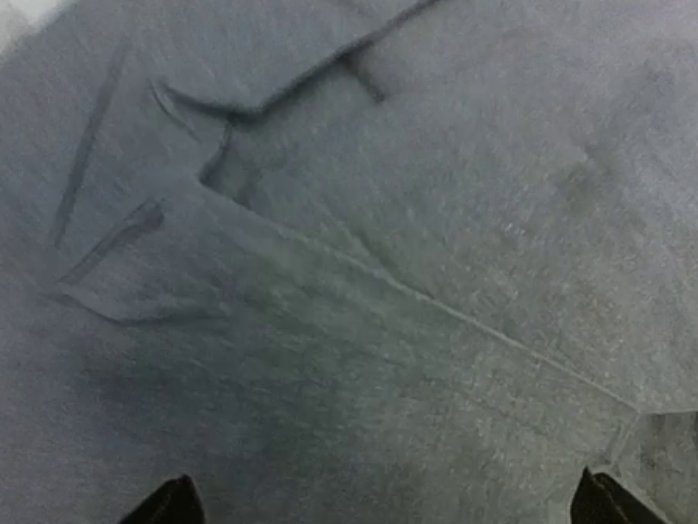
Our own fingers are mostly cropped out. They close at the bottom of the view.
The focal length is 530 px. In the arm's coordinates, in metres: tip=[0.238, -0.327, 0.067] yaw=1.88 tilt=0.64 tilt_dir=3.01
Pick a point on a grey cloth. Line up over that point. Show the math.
Grey cloth: at (412, 180)
Spot straight below the gripper: (343, 460)
Error right in the image ≈ 0.021 m
Error up in the image ≈ 0.075 m
Image right, in the arm's axes = (cos(yaw), sin(yaw)) = (cos(1.88), sin(1.88)) = (-0.304, 0.953)
Image up, in the arm's axes = (-sin(yaw), cos(yaw)) = (-0.953, -0.304)
Move = error right × image right + error up × image up = 0.021 × (-0.304, 0.953) + 0.075 × (-0.953, -0.304) = (-0.078, -0.003) m
New position = tip + move = (0.238, -0.327) + (-0.078, -0.003) = (0.160, -0.330) m
Distance to move = √((-0.078)² + (-0.003)²) = 0.078 m
Lined up before the move (within 0.02 m)? 0.078 ≥ 0.02, so no
